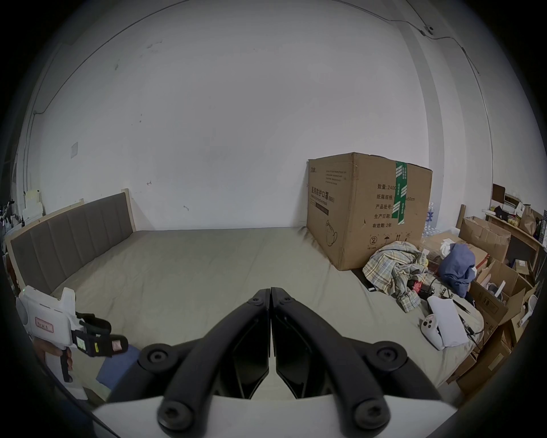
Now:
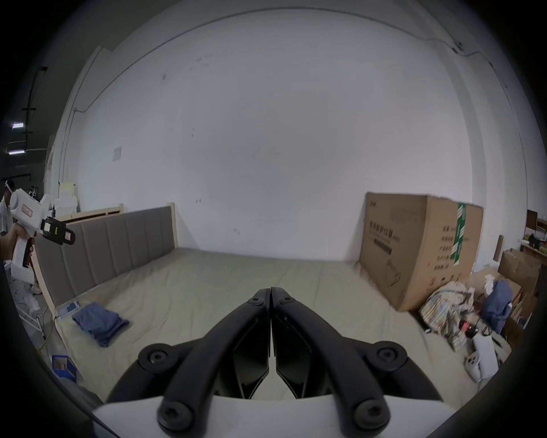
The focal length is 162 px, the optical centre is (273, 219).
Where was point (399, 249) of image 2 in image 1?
[334, 209]
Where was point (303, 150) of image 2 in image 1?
[243, 124]
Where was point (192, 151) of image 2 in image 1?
[141, 136]
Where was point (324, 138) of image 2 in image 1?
[263, 110]
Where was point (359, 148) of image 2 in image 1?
[299, 117]
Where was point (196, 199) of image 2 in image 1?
[147, 181]
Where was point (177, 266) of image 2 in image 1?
[134, 248]
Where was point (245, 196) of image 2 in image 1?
[190, 173]
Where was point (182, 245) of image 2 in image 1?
[139, 229]
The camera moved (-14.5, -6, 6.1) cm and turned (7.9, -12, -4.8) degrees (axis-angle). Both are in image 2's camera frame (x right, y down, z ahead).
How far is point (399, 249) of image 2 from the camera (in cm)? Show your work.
Match in image 1: (334, 209)
Lens distortion: too large to triangulate
Depth by eye ~ 58.5 cm
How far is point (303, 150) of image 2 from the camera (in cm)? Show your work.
Match in image 1: (243, 124)
Lens distortion: too large to triangulate
Depth by eye ~ 102.4 cm
